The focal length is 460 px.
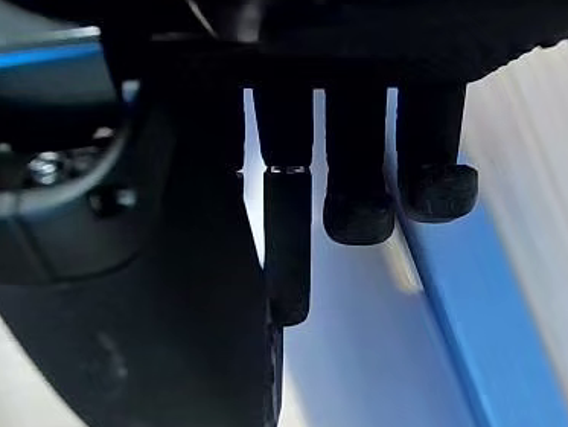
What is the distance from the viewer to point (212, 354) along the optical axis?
0.229ft

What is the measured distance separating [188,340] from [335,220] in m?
0.061

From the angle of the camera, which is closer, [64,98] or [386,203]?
[64,98]

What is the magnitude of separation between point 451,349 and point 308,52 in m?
0.099

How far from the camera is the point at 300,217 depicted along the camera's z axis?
0.431ft

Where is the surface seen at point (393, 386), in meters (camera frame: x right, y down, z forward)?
(0.041, 0.064, 0.165)

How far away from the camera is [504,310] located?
0.413 ft

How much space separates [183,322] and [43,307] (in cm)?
1.7

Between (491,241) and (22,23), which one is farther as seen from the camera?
(491,241)

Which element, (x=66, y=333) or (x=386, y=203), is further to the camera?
(x=386, y=203)

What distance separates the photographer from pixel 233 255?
6.8cm

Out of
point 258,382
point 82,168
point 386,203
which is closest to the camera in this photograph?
point 82,168

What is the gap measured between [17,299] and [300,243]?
8.1cm

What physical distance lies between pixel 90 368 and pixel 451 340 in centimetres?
9.7

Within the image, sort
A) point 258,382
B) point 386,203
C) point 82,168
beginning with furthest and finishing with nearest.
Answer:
point 386,203
point 258,382
point 82,168

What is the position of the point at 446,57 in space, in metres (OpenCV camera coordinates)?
(0.025, -0.024, 0.069)

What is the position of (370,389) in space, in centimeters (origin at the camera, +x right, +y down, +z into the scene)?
(3.5, 7.2, 18.2)

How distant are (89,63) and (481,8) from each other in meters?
0.046

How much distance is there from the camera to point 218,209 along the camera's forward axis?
0.065m

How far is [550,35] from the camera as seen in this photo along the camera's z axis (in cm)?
6.0

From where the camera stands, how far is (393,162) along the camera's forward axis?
124mm

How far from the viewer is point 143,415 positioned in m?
0.074

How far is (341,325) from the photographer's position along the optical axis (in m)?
0.188
